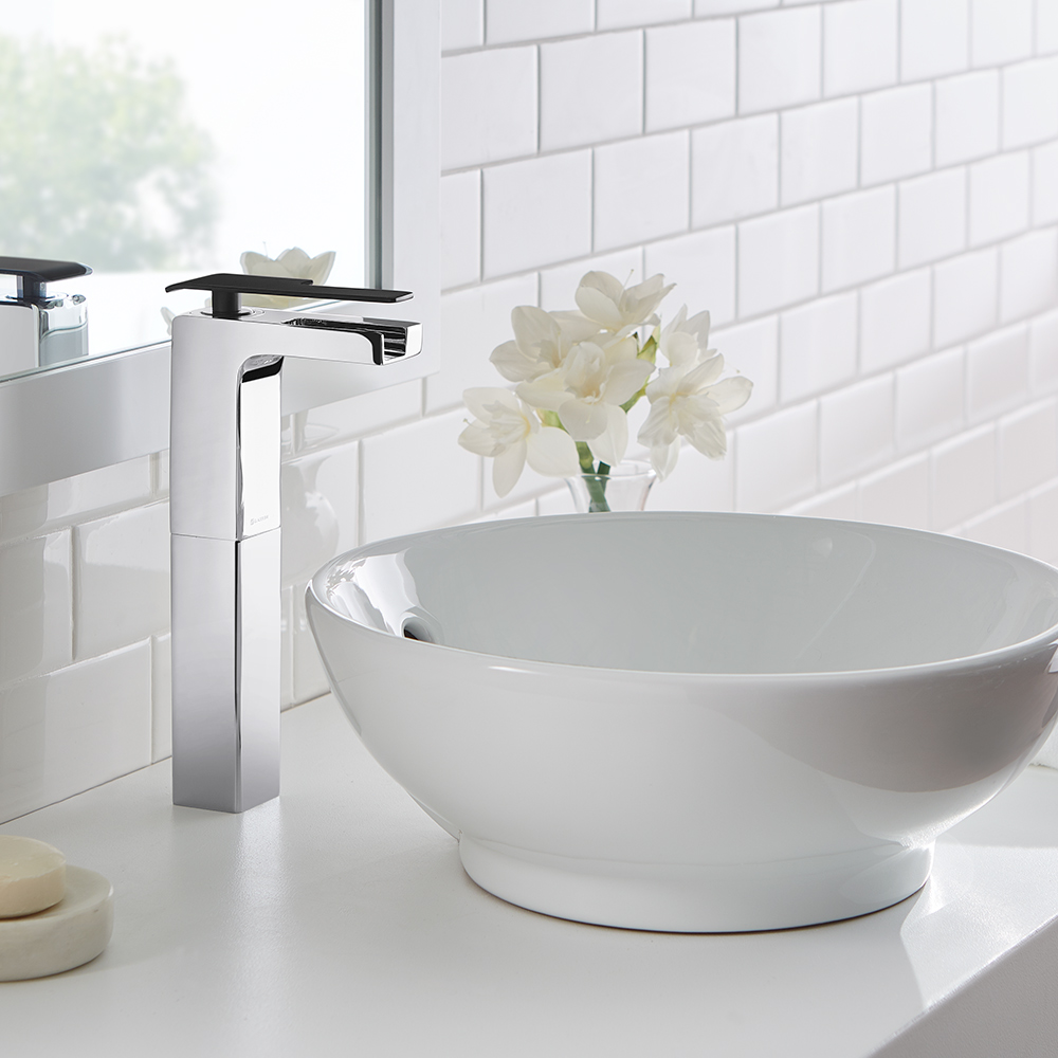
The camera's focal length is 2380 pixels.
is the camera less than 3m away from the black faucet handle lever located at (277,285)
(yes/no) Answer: Yes
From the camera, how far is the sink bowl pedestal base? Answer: 1.27m
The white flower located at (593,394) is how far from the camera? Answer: 1.54m
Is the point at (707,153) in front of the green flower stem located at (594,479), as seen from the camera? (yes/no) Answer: No
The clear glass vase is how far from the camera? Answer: 1.61m
